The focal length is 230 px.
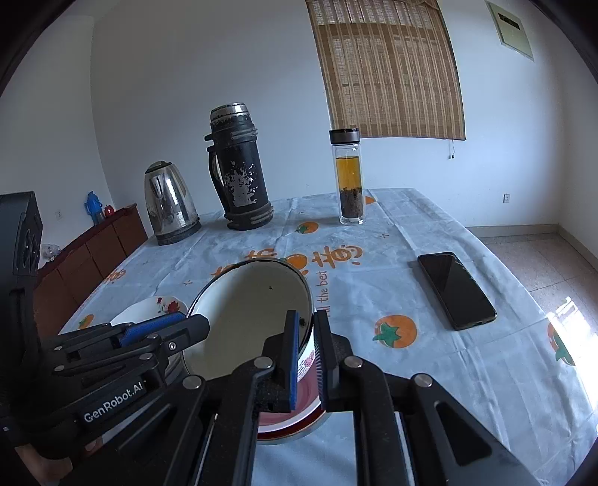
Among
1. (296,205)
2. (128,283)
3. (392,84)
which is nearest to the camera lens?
(128,283)

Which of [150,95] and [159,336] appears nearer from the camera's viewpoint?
[159,336]

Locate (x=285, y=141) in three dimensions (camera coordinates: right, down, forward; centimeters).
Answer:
(-12.3, -90.0, 162.3)

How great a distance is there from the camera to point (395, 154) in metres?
1.59

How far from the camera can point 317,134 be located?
1572 millimetres

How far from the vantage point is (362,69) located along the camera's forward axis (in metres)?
1.28

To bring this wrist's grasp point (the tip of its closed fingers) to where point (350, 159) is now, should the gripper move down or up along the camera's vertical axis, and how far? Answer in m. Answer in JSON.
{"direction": "up", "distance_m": 0.243}

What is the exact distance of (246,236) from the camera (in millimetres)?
552

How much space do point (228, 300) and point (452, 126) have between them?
2093 mm

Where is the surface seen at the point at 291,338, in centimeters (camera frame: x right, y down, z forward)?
(-0.4, 3.4, 9.3)

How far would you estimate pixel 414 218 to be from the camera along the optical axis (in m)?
0.50

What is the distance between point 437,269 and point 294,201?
1.708 feet

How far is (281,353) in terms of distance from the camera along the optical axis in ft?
0.28

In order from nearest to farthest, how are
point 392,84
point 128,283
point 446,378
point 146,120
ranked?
point 446,378, point 128,283, point 392,84, point 146,120

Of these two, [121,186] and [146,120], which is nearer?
[146,120]

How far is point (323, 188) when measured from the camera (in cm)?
179.7

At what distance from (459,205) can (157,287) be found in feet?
7.29

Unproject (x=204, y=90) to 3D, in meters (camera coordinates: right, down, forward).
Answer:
(-0.799, -1.382, 1.401)

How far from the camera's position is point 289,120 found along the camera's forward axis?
5.030 ft

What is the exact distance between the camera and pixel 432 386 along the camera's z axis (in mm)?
61

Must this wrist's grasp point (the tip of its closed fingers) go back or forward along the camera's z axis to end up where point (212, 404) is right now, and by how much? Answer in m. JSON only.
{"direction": "back", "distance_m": 0.065}

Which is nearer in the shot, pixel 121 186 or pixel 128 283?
pixel 128 283

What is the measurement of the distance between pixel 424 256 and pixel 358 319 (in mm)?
176

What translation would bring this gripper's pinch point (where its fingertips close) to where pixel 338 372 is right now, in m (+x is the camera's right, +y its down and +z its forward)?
(0.012, 0.005, -0.054)

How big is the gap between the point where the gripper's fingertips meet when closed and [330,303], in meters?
0.19

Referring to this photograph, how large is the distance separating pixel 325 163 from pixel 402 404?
5.950ft

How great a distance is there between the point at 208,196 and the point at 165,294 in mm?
1750
